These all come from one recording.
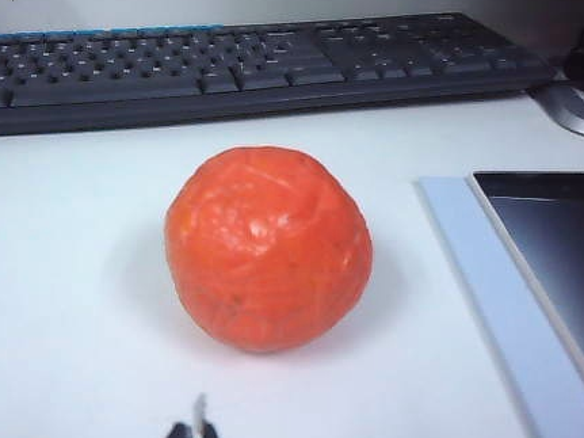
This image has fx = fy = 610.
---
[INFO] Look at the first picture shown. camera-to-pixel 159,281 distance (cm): 26.4
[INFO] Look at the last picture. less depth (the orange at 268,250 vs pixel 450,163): orange at 268,250
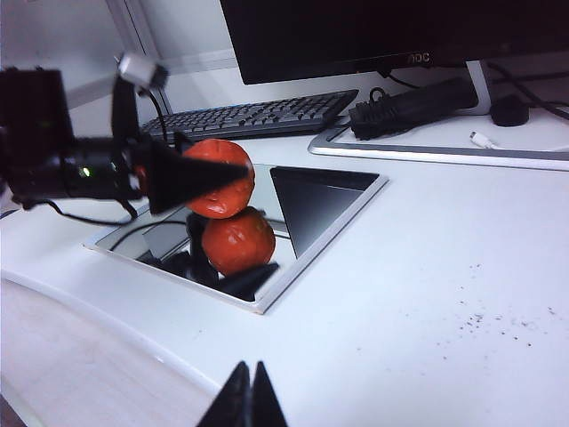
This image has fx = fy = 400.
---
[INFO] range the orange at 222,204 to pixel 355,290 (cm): 14.7
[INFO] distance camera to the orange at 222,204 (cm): 36.0
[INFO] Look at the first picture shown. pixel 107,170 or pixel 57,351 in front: pixel 57,351
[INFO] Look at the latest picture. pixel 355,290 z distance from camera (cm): 27.5
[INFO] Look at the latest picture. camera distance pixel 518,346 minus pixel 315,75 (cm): -30.8
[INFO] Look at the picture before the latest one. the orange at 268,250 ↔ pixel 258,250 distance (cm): 0.3
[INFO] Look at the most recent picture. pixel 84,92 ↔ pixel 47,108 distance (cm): 60.2
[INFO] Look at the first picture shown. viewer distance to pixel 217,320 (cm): 20.8
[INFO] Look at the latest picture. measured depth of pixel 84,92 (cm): 86.3
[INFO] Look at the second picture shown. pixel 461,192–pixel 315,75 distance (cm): 25.8
